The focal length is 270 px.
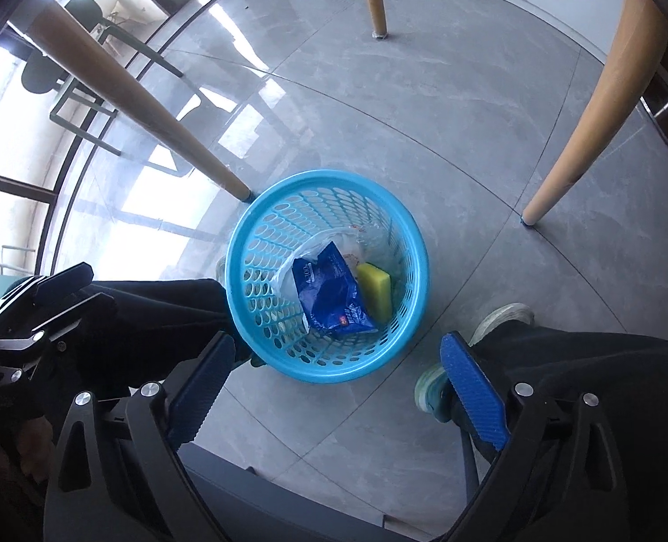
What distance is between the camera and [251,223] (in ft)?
1.206

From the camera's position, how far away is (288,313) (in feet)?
1.522

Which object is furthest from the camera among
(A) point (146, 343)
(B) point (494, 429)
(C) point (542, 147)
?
(C) point (542, 147)

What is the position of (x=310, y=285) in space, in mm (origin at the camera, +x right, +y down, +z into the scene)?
(-35, 22, 413)

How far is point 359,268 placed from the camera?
16.30 inches

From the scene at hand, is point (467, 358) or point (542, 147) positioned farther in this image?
point (542, 147)

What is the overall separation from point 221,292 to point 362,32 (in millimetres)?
843

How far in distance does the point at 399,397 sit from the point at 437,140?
57.6cm

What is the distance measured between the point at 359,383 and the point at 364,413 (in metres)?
0.076

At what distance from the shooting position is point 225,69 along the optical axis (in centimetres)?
73.6

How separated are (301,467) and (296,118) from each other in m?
0.913

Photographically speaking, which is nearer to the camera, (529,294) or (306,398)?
(529,294)

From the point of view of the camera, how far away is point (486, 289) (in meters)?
0.499

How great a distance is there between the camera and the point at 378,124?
0.578m

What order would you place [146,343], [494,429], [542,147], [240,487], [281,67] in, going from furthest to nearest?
[281,67]
[542,147]
[146,343]
[240,487]
[494,429]

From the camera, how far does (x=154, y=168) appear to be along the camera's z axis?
780mm

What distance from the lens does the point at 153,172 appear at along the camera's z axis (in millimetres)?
780

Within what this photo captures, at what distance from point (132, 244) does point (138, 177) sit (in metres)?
0.267

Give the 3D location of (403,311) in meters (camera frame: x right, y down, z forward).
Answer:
(0.089, 0.052, 0.343)

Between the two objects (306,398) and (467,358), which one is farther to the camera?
(306,398)

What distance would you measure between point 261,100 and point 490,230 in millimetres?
707

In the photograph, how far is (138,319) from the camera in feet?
0.985

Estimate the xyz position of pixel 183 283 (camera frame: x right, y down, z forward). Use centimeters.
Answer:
(-27.6, 2.4, 44.8)
